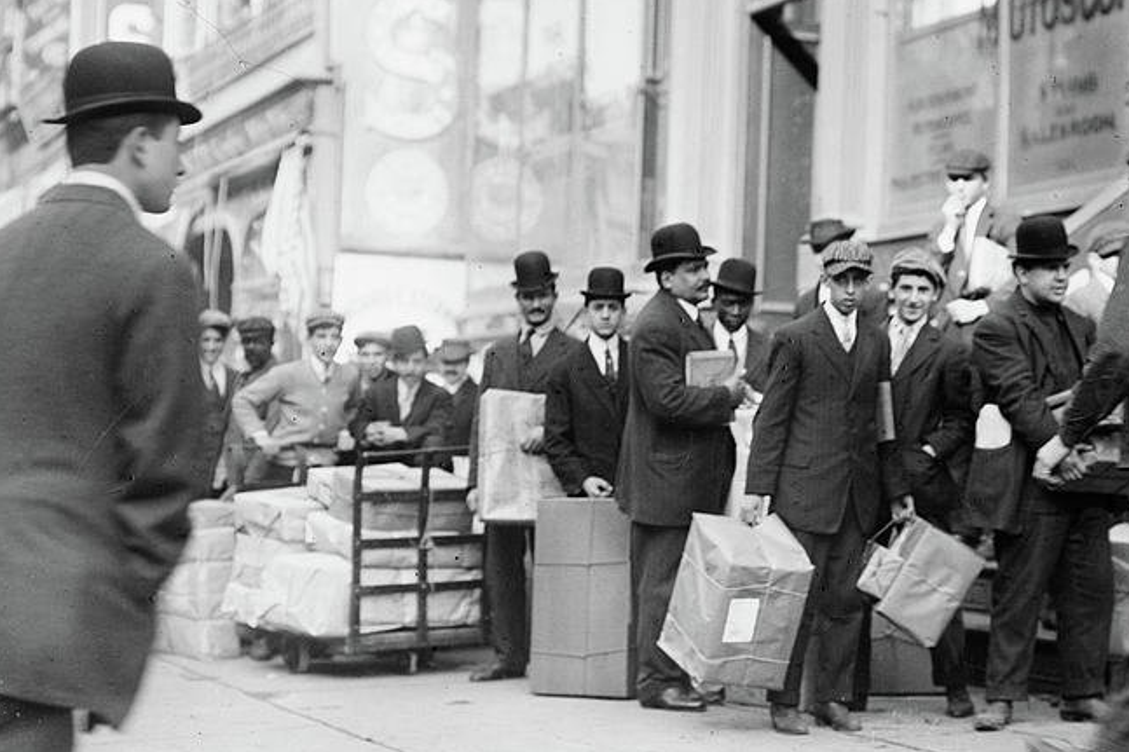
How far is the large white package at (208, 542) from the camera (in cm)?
1200.8
